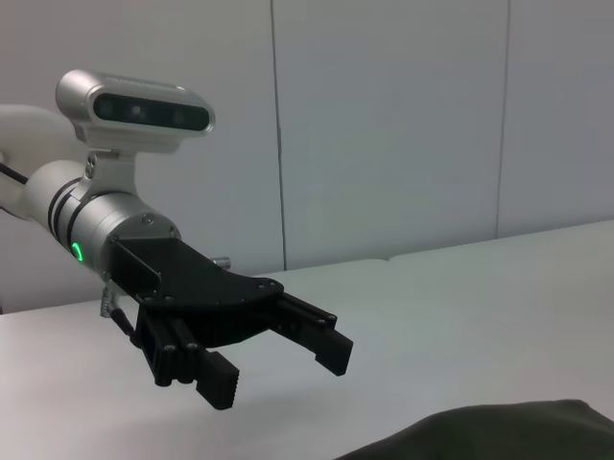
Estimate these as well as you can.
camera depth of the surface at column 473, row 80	37.1 in
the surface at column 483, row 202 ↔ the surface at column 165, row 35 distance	22.8 in
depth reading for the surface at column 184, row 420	19.8 in
